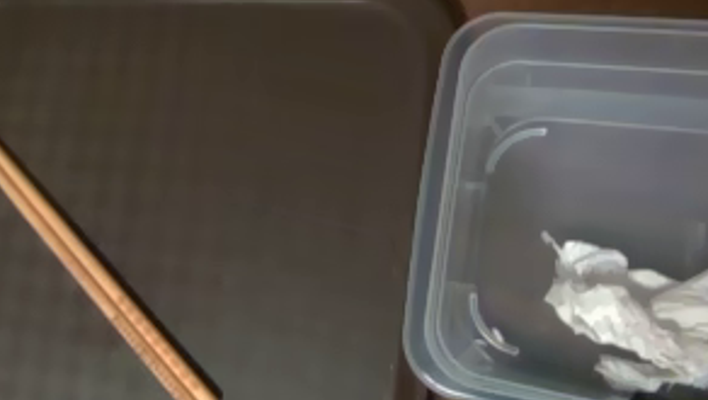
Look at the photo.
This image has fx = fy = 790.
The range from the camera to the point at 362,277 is 37.3 cm.
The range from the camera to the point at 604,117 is 36.8 cm.
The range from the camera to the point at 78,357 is 38.6 cm.
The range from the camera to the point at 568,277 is 34.6 cm.
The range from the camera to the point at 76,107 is 41.0 cm.
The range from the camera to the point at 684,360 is 32.6 cm.
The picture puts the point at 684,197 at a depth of 35.8 cm.
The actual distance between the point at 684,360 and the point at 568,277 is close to 5.1 cm.
